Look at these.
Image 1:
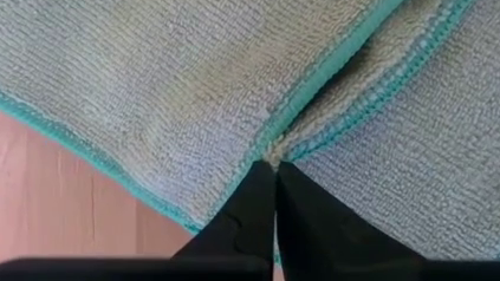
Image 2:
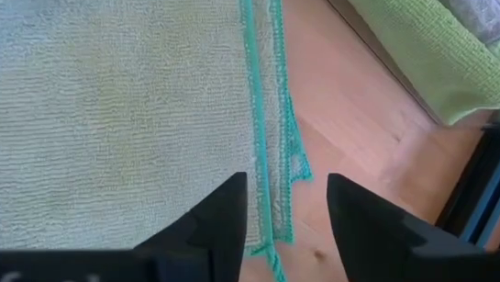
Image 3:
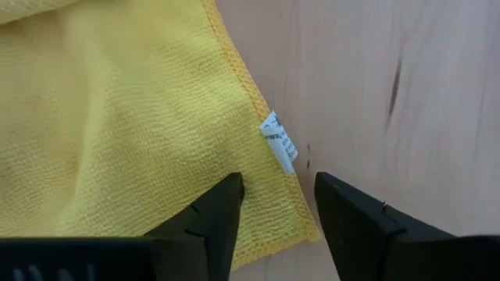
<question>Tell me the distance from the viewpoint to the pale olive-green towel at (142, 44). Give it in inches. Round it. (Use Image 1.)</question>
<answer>5 in</answer>
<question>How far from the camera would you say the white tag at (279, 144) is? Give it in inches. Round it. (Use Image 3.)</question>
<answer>4 in</answer>
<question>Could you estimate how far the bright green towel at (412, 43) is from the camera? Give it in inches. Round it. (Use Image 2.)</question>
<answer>6 in</answer>
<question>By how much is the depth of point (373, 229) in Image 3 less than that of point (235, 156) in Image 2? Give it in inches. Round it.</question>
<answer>4 in</answer>
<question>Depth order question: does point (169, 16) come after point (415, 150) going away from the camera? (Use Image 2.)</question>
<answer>nope</answer>
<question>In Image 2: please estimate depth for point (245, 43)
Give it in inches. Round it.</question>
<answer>7 in</answer>
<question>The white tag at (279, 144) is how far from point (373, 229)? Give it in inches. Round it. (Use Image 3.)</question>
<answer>2 in</answer>
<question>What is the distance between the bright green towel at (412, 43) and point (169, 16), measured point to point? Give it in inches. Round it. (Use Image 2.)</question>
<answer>6 in</answer>
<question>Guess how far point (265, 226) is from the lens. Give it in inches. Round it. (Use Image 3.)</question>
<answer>4 in</answer>
